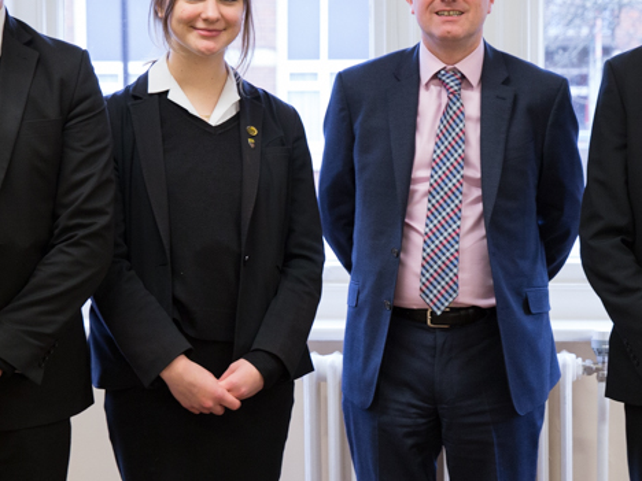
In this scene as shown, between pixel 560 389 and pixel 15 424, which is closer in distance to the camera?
pixel 15 424

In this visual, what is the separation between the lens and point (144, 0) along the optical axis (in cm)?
304

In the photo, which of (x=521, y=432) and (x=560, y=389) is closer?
(x=521, y=432)

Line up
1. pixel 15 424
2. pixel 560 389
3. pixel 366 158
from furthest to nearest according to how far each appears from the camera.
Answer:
pixel 560 389
pixel 366 158
pixel 15 424

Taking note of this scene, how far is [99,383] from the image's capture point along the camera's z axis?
2.04 meters

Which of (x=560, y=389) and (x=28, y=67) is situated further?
(x=560, y=389)

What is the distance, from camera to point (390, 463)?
2.14 m

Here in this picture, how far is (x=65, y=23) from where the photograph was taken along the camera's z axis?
10.1 feet

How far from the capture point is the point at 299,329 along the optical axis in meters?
2.01

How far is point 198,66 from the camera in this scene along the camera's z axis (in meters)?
2.07

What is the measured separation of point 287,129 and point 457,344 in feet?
1.89

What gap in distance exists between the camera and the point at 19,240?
1.83 meters

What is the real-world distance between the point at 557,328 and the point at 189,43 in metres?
1.34

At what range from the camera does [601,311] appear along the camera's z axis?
2.86 meters

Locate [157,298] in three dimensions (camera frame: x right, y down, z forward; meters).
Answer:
(-0.31, 0.11, 1.99)

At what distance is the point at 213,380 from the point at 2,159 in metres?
0.55

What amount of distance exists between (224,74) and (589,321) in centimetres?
135

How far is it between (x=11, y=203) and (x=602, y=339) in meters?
1.52

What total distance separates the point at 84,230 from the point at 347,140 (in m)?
0.65

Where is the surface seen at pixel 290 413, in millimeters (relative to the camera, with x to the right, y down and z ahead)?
(-60, 353, 2064)

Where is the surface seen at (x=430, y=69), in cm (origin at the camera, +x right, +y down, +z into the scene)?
(24, -38, 218)

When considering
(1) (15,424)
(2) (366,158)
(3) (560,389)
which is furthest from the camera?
(3) (560,389)

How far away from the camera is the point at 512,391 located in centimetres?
207
